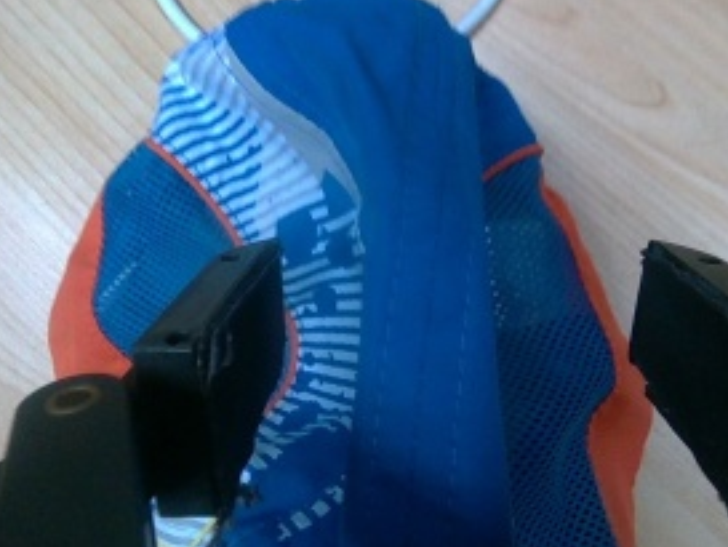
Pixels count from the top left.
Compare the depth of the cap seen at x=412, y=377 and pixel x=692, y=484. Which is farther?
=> Pixel x=692, y=484.
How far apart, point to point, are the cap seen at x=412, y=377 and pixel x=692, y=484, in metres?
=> 0.136 metres.
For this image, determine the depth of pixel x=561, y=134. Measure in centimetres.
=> 18.9 centimetres.
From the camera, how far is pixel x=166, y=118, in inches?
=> 5.9 inches.
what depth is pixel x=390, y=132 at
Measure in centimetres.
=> 9.9 centimetres.
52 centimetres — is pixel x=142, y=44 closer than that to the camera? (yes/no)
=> Yes.
